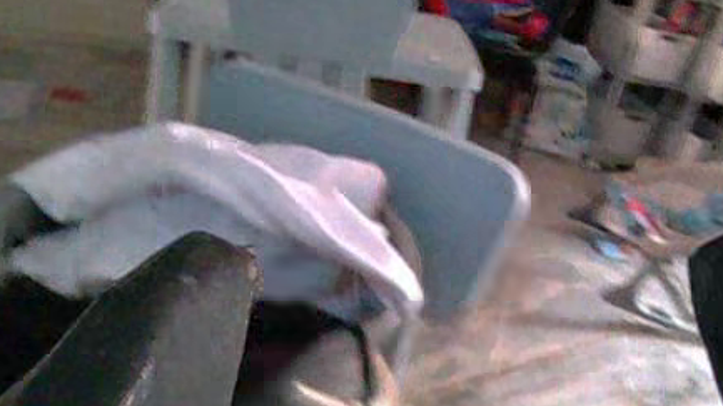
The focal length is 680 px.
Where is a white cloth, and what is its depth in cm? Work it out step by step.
Location: (129, 191)
Edge pixels: (37, 203), (382, 226)
Apparent size = sqrt((382 - 37)^2 + (226 - 203)^2) = 346 px
True size: about 26.2 cm
Distance = focal length * true size / apparent size = 680 * 26.2 / 346 = 51.5 cm
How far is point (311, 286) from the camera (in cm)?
46.9
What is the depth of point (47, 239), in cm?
48.1
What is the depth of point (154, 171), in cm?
47.9
